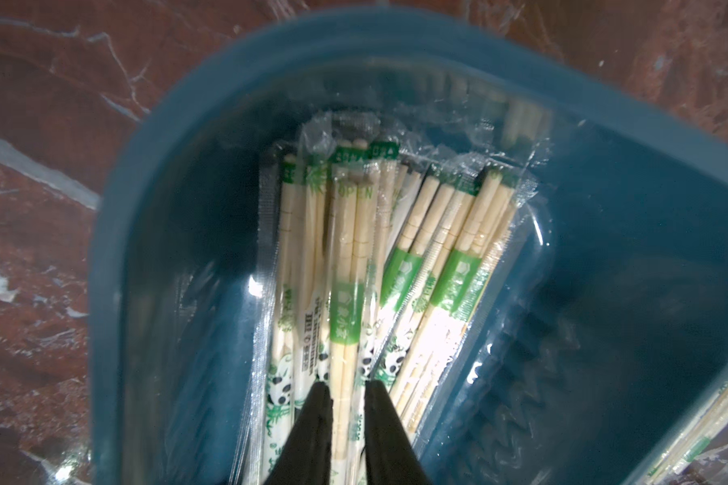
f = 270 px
| forward end effector travel left to the green label at (461, 266) (inches) | 1.6 |
| left/right shift for the green label at (461, 266) (inches; positive means right) | 2.0 |
| Image-frame vertical shift to point the fingers at the green label at (461, 266) | up |
